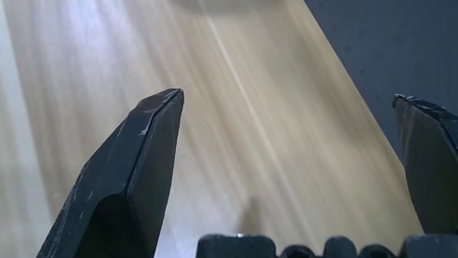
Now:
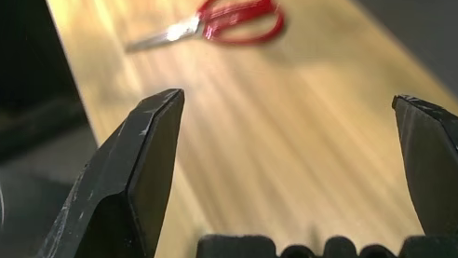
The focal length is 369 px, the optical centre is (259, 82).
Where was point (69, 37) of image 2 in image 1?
out of view
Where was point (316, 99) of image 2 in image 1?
[217, 51]
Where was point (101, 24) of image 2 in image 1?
out of view
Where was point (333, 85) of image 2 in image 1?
[240, 41]
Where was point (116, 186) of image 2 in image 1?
on the gripper
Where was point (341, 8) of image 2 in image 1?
out of view
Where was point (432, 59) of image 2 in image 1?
[347, 42]
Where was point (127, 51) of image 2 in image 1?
out of view
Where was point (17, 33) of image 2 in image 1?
out of view
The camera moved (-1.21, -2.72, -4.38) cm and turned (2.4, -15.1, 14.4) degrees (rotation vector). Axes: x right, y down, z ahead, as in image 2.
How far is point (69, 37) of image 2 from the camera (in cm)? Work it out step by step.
In image 1: out of view, so can't triangulate
Estimated depth ≈ 37.1 cm
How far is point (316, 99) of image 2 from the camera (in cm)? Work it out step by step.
In image 1: (217, 51)
Lens distortion: small
With the camera's turn undone = (217, 51) rotated by (-2.4, 15.1, -14.4) degrees = (309, 66)
Parallax in y = 66 − 99 = -33 px
Pixels from centre = 66 − 82 = -16 px
Depth = (focal length × move down − pixels from centre × move ahead) / parallax = (369 × (-2.72) − (-16) × (-4.38)) / (-33) = (-1003.68 − 70.08) / (-33) = -1073.76 / (-33) = 32.5 cm
